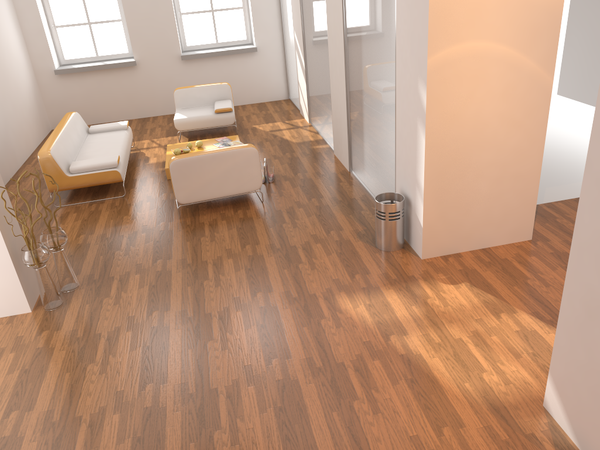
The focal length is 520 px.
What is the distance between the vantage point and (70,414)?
309 centimetres

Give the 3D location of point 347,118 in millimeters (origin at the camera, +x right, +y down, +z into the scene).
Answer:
(543, -1216, 5911)

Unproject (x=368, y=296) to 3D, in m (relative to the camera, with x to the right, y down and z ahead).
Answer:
(0.51, 0.54, 3.91)

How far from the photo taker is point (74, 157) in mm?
6324

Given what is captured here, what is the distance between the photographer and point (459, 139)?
391 centimetres

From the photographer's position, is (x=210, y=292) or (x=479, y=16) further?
(x=210, y=292)

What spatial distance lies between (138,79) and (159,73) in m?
0.38

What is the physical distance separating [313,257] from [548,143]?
6385mm

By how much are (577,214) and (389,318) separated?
1.62 meters

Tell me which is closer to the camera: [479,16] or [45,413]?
[45,413]

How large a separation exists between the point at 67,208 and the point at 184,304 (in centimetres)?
271

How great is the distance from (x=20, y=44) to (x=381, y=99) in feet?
21.3

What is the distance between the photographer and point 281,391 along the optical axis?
3.11 m

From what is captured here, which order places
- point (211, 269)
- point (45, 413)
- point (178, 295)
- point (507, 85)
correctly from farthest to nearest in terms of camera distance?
point (211, 269) > point (178, 295) > point (507, 85) > point (45, 413)

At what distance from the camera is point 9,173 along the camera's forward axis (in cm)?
699

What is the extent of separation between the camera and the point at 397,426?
2.82 metres

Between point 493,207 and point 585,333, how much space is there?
1954 millimetres

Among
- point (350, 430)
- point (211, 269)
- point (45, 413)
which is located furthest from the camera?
point (211, 269)

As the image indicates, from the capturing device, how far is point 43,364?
3516 millimetres

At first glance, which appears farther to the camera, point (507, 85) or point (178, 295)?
point (178, 295)

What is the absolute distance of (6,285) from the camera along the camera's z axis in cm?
396

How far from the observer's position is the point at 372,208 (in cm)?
525

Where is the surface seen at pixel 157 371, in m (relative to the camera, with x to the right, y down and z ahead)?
(-0.92, 0.95, 3.36)
